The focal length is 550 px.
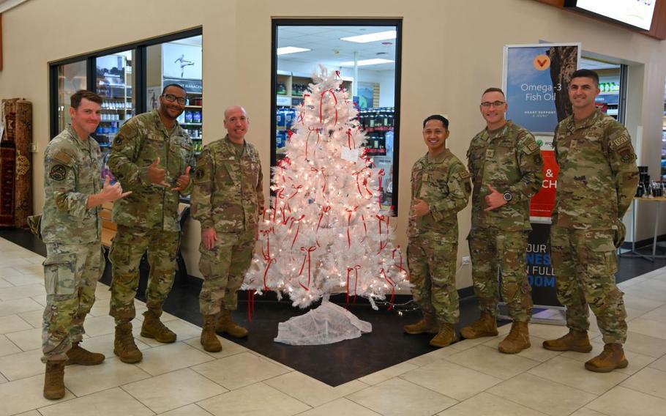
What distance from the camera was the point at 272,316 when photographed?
15.6ft

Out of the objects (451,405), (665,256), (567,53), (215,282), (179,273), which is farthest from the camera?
(665,256)

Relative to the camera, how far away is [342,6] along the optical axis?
500 cm

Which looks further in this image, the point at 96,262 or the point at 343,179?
the point at 343,179

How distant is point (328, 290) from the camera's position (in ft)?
14.7

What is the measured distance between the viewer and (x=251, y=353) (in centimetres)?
386

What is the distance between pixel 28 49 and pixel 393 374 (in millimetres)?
8919

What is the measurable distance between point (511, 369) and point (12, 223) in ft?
28.5

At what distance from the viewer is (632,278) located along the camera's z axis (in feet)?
21.2

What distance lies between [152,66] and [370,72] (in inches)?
101

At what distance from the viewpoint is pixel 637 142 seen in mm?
7840

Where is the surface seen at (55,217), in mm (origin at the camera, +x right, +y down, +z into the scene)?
(-1549, 55, 3082)

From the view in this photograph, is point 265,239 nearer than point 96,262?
No

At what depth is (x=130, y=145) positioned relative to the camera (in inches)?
145

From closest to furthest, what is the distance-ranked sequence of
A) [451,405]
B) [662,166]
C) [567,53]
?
[451,405] → [567,53] → [662,166]

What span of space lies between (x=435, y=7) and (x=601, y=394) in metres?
3.43

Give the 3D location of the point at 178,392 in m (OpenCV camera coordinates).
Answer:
(-0.89, 1.07, 3.19)

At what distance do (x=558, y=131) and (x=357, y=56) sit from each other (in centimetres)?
295

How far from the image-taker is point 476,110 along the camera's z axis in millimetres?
5320

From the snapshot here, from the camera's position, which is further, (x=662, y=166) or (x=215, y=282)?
(x=662, y=166)

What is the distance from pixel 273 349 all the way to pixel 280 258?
84 centimetres

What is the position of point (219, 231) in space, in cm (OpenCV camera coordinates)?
(-79, 16, 386)

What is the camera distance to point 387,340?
4176mm
